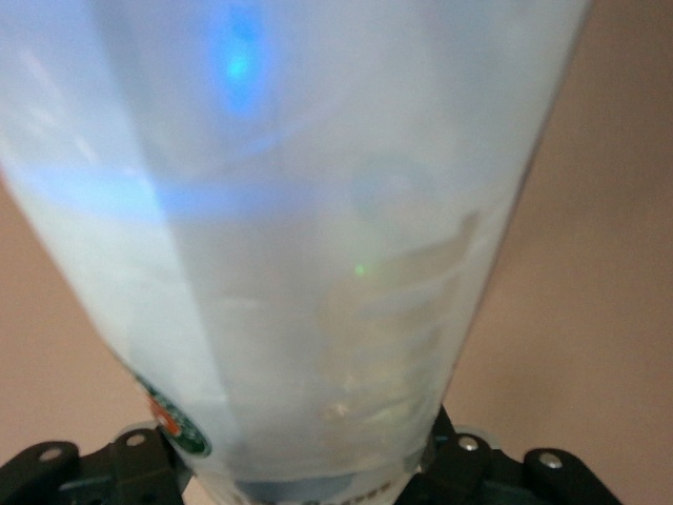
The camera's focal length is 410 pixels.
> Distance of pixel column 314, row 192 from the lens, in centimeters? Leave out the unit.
13.9
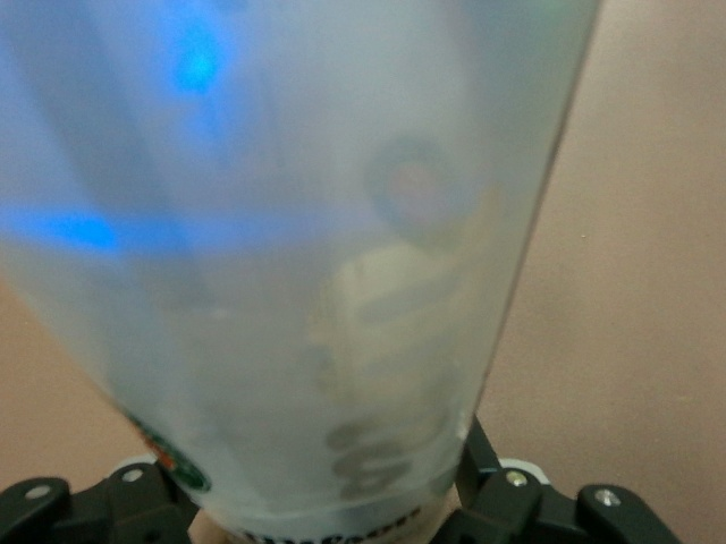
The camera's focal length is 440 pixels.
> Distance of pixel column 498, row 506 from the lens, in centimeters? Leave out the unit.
10.0
